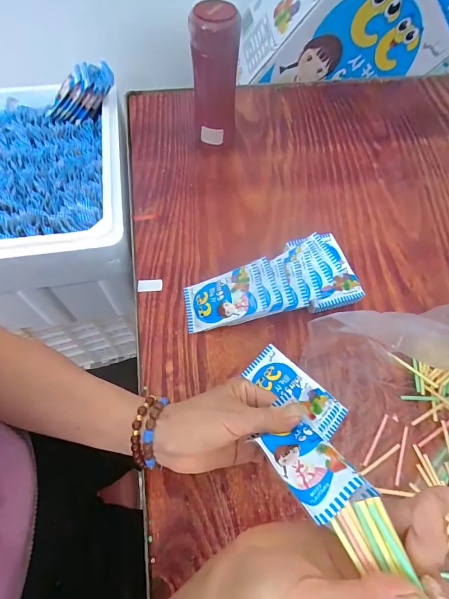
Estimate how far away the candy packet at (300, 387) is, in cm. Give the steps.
Opposite edges: (255, 359), (338, 428)
Physical size: about 12.2 cm
Size in pixels = sqrt((338 - 255)^2 + (428 - 359)^2) = 108 px
Focal length: about 320 px
Depth = focal length * physical size / size in pixels = 320 * 12.2 / 108 = 36.1 cm
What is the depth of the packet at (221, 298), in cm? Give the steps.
Opposite edges: (187, 326), (269, 295)
Physical size: about 11.0 cm
Size in pixels = sqrt((269 - 187)^2 + (326 - 295)^2) = 88 px
Depth = focal length * physical size / size in pixels = 320 * 11.0 / 88 = 40.0 cm
